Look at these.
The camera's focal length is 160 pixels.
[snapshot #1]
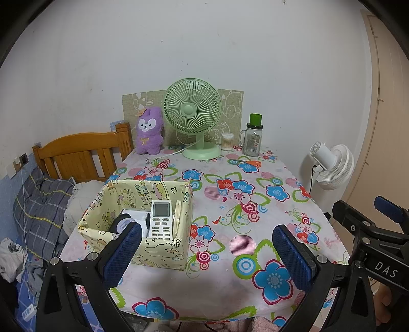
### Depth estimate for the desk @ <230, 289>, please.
The desk @ <230, 289> sits about 22.2cm away.

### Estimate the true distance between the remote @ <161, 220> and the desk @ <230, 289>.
That's roughly 18.2cm.

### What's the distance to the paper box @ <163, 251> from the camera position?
Somewhere near 21.1cm.

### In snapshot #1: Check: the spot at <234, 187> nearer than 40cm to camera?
No

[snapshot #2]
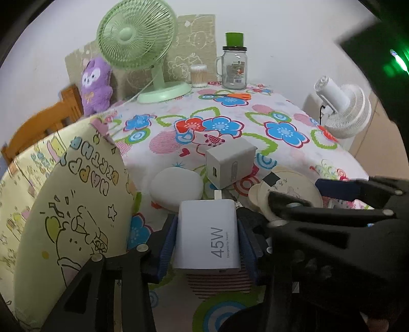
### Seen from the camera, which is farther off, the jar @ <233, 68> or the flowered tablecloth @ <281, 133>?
The jar.

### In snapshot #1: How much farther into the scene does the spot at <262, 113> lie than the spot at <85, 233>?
Close to 51.3cm.

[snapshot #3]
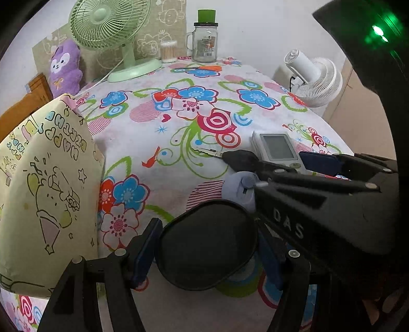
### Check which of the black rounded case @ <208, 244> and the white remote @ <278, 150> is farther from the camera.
the white remote

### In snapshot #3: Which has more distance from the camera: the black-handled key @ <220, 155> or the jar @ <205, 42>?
It would be the jar.

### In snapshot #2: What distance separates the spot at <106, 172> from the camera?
10.3cm from the camera.

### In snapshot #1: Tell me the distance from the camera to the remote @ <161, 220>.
28.9cm, roughly.

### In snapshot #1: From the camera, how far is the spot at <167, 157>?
Approximately 65.3cm.

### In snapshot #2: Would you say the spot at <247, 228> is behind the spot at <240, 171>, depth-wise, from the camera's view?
No

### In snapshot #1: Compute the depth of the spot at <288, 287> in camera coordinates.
About 20.8cm.

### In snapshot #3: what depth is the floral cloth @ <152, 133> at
I'd estimate 19.6cm.

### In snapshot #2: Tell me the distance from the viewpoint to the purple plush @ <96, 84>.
Close to 34.8cm.

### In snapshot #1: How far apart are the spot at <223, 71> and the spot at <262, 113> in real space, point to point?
roughly 28.2cm

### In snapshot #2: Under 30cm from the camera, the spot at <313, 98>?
No

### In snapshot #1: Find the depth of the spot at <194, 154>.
It's about 64.5cm away.

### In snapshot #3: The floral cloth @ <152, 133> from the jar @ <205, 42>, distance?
Looks like 37.5cm.

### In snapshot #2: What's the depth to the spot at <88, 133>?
Roughly 8.2cm from the viewpoint.

